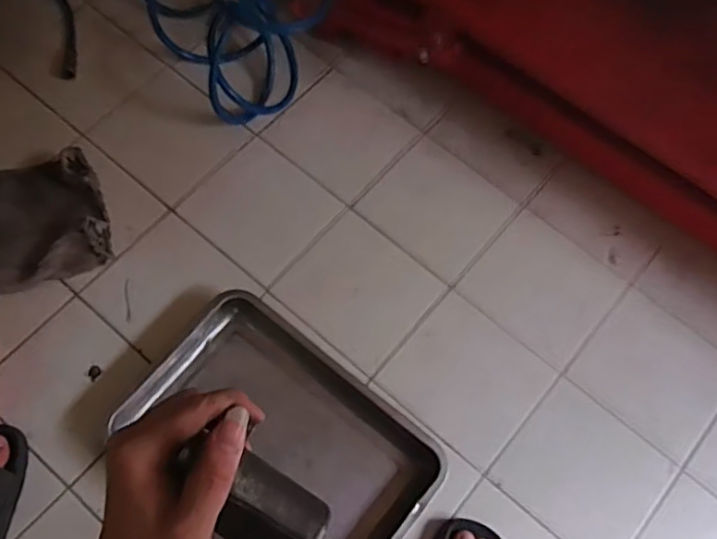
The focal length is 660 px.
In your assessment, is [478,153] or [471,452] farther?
[478,153]

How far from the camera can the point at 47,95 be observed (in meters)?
1.02

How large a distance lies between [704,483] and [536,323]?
0.996 ft

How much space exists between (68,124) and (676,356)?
981 millimetres

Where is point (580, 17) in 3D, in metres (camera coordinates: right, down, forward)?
(0.319, -0.376, 1.149)

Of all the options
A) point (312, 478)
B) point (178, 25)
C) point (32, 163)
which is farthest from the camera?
point (178, 25)

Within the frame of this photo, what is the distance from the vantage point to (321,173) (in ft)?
3.53

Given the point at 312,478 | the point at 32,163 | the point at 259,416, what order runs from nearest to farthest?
the point at 259,416
the point at 312,478
the point at 32,163

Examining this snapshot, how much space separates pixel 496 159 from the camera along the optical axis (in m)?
1.14

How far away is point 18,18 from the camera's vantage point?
1067mm

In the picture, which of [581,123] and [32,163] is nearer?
[32,163]

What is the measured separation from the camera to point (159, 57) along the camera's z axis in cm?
108.9

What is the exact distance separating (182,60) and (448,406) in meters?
0.68

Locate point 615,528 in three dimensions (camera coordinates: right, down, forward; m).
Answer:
(0.333, 0.351, 0.949)

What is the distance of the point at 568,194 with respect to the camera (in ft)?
3.90

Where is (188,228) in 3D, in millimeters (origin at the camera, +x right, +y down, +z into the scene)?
(-262, -61, 984)

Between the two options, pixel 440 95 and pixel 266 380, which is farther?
pixel 440 95

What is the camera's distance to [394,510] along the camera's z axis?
847 mm

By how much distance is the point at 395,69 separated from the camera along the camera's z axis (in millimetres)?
1118

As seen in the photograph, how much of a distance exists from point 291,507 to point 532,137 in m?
0.89

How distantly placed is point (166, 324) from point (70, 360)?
0.473 feet

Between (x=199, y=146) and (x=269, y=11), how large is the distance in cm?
23.1

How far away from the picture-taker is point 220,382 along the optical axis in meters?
0.89
